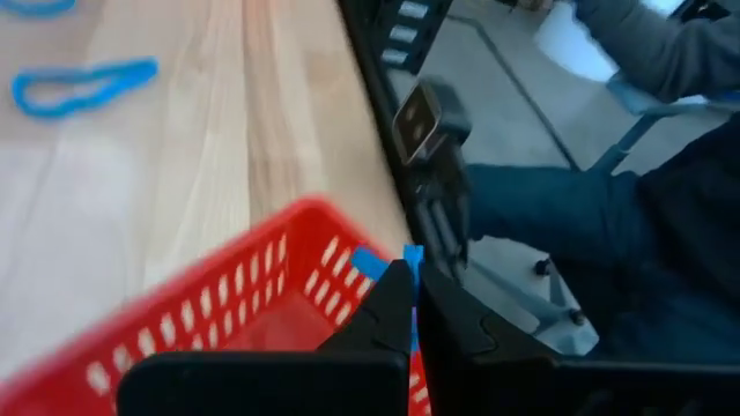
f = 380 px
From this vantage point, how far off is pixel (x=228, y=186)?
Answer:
approx. 21.8cm
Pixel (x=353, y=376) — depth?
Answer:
approx. 3.6cm
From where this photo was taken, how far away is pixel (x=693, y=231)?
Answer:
approx. 56.2cm
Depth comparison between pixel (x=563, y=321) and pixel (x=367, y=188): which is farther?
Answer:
pixel (x=563, y=321)
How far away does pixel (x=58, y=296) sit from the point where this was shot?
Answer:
approx. 15.4cm
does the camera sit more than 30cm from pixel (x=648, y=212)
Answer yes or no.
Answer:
yes
